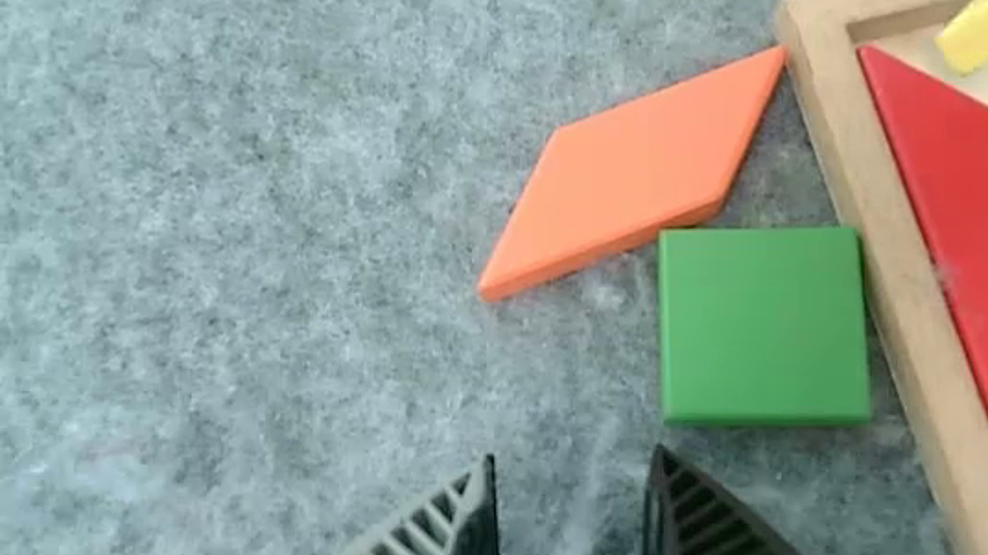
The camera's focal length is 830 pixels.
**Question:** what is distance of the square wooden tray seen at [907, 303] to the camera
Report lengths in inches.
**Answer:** Maybe 5.8 in.

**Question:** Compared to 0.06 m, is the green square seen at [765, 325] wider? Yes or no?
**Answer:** No

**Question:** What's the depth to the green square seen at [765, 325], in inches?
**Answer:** Approximately 5.7 in.

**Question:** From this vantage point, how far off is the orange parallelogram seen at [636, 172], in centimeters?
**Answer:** 15.6 cm, roughly.

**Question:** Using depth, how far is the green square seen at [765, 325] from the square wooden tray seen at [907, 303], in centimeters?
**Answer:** About 2.6 cm, straight-line.

